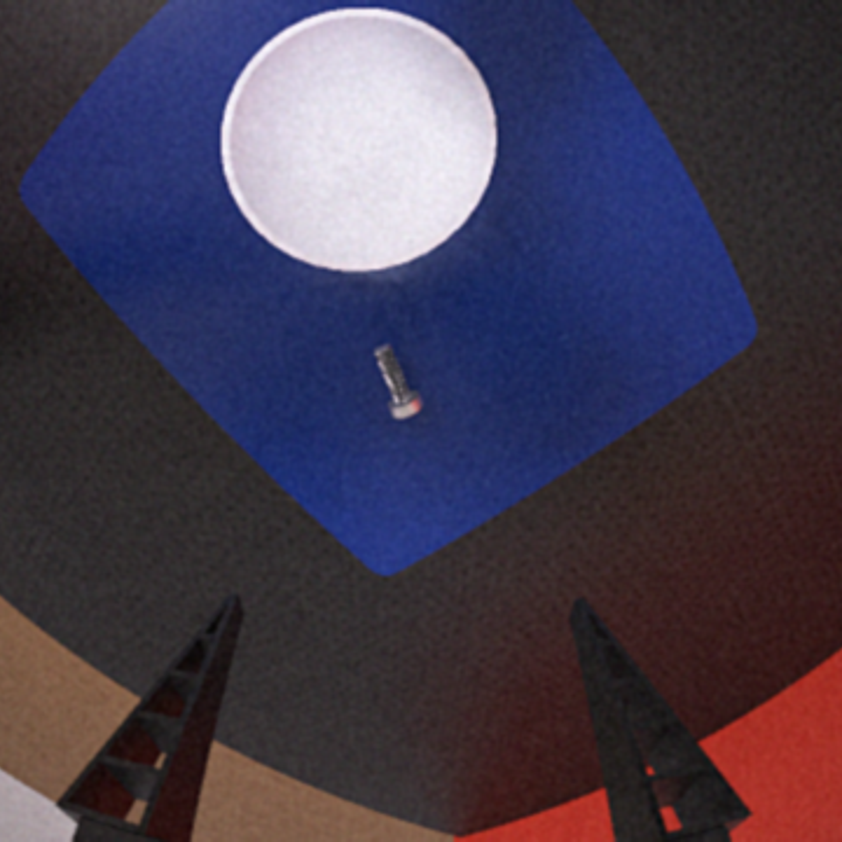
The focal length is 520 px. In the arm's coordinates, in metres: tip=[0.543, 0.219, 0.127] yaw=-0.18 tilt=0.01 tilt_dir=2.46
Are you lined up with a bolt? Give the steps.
Bolt: pixel (403, 394)
Going straight down, the gripper lands at: (410, 386)
Offset right in the image: about -0.003 m
Offset up in the image: about 0.000 m
Image right, in the arm's axes = (cos(yaw), sin(yaw)) = (cos(-0.18), sin(-0.18)) = (0.984, -0.179)
Image up, in the arm's axes = (-sin(yaw), cos(yaw)) = (0.179, 0.984)
Move = offset right * image right + offset up * image up = -0.003 * (0.984, -0.179) + 0.000 * (0.179, 0.984) = (-0.003, 0.001) m
Target = tip + move = (0.543, 0.219) + (-0.003, 0.001) = (0.540, 0.220) m
Distance to move = sqrt((-0.003)^2 + 0.001^2) = 0.003 m
Lined up (within 0.02 m)? 0.003 < 0.02, so yes
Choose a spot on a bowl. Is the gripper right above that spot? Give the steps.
Bowl: pixel (359, 139)
Going straight down, the gripper lands at: (410, 386)
Offset right in the image: about -0.022 m
Offset up in the image: about 0.111 m
Image right, in the arm's axes = (cos(yaw), sin(yaw)) = (cos(-0.18), sin(-0.18)) = (0.984, -0.179)
Image up, in the arm's axes = (-sin(yaw), cos(yaw)) = (0.179, 0.984)
Move = offset right * image right + offset up * image up = -0.022 * (0.984, -0.179) + 0.111 * (0.179, 0.984) = (-0.002, 0.113) m
Target = tip + move = (0.543, 0.219) + (-0.002, 0.113) = (0.541, 0.332) m
Distance to move = sqrt((-0.002)^2 + 0.113^2) = 0.113 m
Lined up (within 0.02 m)? 0.113 >= 0.02, so no
